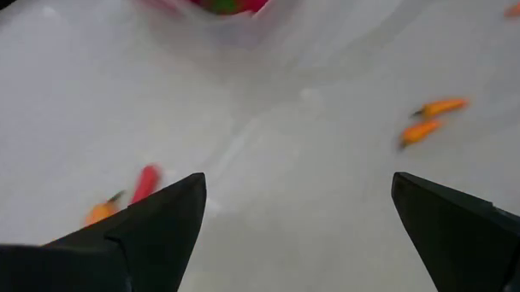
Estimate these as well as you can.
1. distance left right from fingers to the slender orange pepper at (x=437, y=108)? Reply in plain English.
Lining my fingers up with the slender orange pepper at (x=437, y=108) takes a sideways move of 15.7 centimeters right.
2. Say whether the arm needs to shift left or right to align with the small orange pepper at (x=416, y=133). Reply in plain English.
Relative to my fingers, the small orange pepper at (x=416, y=133) is on my right.
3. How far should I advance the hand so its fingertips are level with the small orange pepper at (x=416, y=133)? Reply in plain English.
To be level with the small orange pepper at (x=416, y=133), the gripper must still advance 15.8 centimeters.
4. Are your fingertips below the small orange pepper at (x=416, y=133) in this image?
Yes.
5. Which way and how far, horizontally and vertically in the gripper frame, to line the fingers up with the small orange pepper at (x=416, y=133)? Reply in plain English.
The alignment correction needed for the small orange pepper at (x=416, y=133) in the gripper frame is 12.9 centimeters right and 2.9 centimeters down.
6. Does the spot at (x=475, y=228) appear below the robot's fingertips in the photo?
Yes.
